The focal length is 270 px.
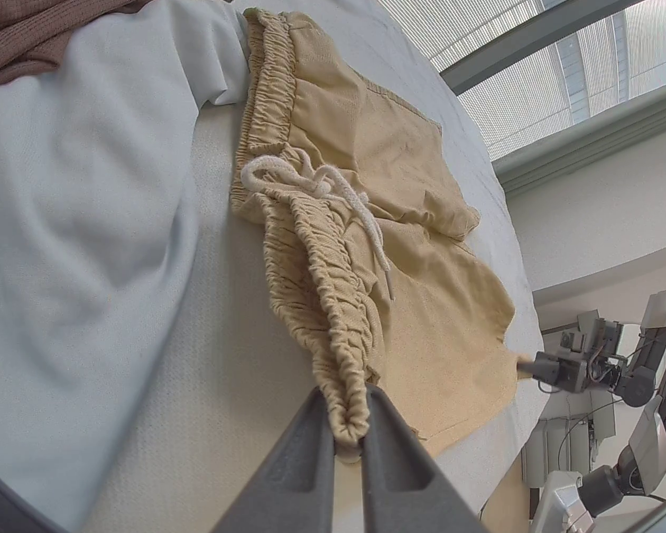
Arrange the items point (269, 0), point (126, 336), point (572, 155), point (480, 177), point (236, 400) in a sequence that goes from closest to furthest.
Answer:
point (126, 336) → point (236, 400) → point (269, 0) → point (480, 177) → point (572, 155)

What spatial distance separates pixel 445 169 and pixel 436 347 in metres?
0.32

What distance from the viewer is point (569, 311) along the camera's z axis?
181.2 cm

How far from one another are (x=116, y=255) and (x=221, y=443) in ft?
0.32

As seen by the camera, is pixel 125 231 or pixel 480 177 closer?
pixel 125 231

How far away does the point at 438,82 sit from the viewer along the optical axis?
2.895ft

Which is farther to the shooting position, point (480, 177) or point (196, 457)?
point (480, 177)

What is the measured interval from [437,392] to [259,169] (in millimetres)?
252

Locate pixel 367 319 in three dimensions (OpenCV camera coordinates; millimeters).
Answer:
(13, 20, 101)

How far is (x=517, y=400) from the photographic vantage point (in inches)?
18.47

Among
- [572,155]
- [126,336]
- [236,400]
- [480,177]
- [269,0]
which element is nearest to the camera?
[126,336]

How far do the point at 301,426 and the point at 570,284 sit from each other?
2.23 m

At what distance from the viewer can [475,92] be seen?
1234 millimetres

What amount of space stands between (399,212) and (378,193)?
31mm

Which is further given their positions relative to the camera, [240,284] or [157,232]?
[240,284]

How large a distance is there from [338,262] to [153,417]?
106 millimetres

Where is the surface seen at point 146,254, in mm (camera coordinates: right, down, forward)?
(-80, -4, 104)

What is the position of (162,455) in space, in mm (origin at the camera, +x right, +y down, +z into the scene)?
(-75, 84, 96)

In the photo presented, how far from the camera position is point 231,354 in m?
0.13

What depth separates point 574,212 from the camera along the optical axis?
1455mm

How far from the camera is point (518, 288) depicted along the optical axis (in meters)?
0.72

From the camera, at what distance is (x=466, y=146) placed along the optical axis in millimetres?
788

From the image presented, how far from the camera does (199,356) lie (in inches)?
4.80
